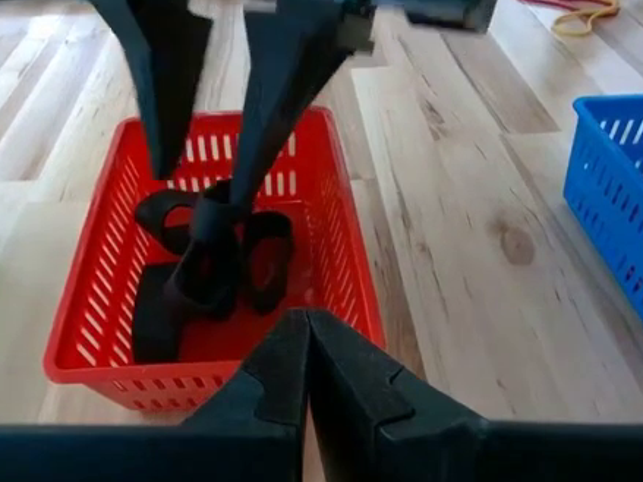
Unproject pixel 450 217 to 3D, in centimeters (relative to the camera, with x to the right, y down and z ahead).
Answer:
(7.2, -1.3, 28.1)

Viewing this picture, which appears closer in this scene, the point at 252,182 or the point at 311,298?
the point at 252,182

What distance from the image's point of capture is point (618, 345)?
22.8 cm

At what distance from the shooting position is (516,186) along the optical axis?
301mm

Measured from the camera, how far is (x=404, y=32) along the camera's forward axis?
44.6 centimetres

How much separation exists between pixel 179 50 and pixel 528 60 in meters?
0.32

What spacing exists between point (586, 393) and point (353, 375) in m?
0.18

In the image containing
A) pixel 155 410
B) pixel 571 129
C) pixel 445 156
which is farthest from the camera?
pixel 571 129

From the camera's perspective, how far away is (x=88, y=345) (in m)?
0.17

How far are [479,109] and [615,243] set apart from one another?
154 mm

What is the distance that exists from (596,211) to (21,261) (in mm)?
307

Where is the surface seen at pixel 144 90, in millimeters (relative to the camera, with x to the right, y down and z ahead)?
(-70, -59, 180)

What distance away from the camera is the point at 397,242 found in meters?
0.27

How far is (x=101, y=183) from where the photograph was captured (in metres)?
0.21

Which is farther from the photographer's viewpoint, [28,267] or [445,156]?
[445,156]

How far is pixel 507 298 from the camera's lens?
24.3 cm

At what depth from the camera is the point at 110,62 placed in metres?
0.41

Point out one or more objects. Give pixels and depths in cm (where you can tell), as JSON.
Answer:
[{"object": "black rubber bands", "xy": [213, 260]}, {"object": "red basket", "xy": [95, 295], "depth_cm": 18.1}]
